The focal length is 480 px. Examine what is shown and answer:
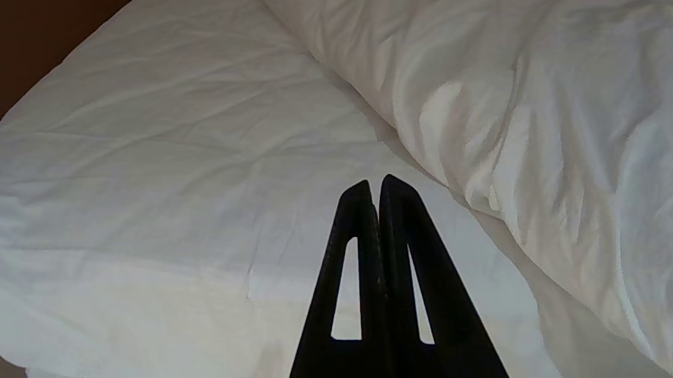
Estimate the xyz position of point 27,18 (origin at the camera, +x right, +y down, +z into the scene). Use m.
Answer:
(-0.990, -0.546, 1.558)

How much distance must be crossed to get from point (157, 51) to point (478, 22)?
45.6 cm

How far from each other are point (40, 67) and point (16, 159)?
134.8cm

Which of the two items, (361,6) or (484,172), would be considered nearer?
(484,172)

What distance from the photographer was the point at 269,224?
17.97 inches

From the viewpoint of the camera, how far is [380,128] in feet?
1.794

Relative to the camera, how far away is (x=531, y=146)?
14.93 inches

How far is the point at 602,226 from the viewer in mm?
323

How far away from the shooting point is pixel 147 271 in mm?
447

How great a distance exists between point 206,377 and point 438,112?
38.3 cm

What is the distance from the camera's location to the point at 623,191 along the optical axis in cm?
31.9

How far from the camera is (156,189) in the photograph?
1.600ft

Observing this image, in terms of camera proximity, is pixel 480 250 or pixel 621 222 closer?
pixel 621 222

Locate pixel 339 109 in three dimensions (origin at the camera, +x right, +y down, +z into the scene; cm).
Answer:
(0.5, -9.4, 58.0)

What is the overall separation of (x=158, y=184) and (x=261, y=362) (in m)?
0.215

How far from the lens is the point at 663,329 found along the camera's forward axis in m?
0.297

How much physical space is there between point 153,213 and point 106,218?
0.150 ft

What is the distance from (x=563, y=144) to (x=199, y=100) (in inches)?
16.73

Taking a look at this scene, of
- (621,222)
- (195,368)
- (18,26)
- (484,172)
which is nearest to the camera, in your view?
(621,222)

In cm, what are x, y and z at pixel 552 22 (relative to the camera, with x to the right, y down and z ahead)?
(21.5, -16.5, 48.3)

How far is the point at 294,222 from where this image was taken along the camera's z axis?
0.456 m

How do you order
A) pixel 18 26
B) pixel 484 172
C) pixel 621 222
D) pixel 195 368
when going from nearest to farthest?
1. pixel 621 222
2. pixel 484 172
3. pixel 195 368
4. pixel 18 26

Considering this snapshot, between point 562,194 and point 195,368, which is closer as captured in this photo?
point 562,194
